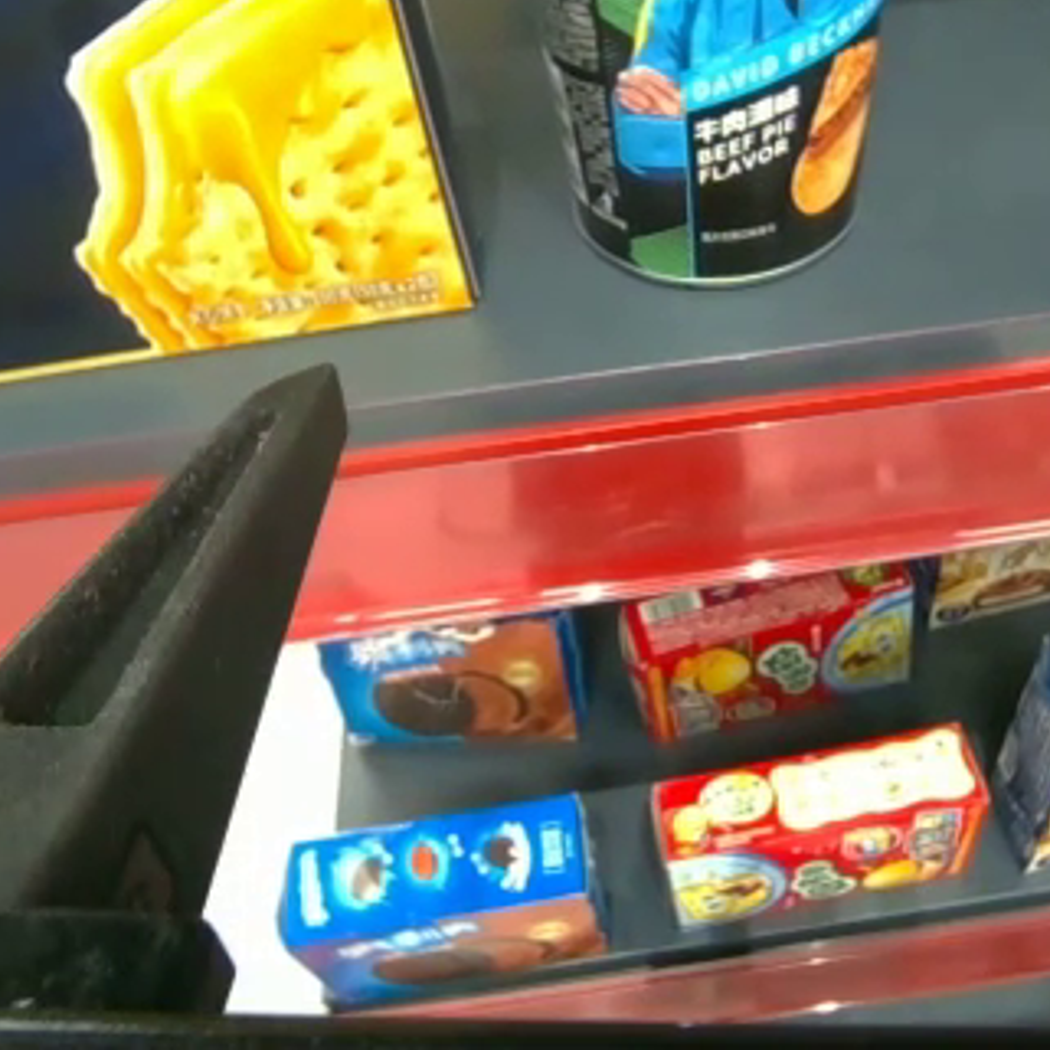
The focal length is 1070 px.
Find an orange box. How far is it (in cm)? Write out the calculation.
Position in the image: (816, 825)
Endpoints: (664, 858), (985, 793)
Size in pixels = √((985 − 664)² + (858 − 793)²) = 328 px
True size ≈ 14.2 cm
Distance from the camera = focal length × true size / size in pixels = 1070 × 14.2 / 328 = 46.3 cm
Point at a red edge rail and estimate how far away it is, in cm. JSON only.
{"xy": [583, 511], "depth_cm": 21.5}
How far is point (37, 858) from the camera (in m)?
0.07
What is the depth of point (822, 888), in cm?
49.7
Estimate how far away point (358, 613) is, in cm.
22.1
